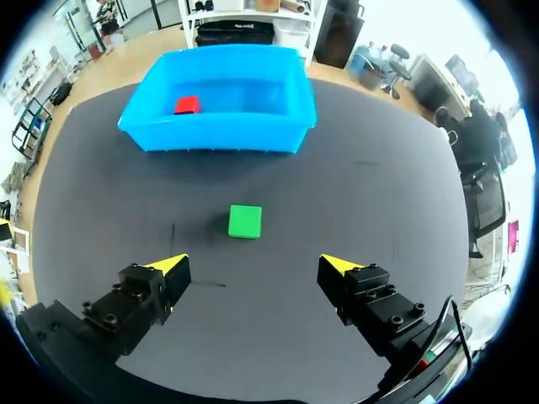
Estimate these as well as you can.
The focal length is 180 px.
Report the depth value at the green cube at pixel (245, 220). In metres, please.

Looks like 0.170 metres.

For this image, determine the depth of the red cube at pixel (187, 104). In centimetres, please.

Depth: 20.7 centimetres.

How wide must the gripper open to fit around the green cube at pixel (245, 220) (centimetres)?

3.2 centimetres, roughly.

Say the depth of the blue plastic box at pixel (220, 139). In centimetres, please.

Close to 19.7 centimetres.

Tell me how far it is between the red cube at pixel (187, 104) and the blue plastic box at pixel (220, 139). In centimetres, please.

Somewhere around 8.0 centimetres.

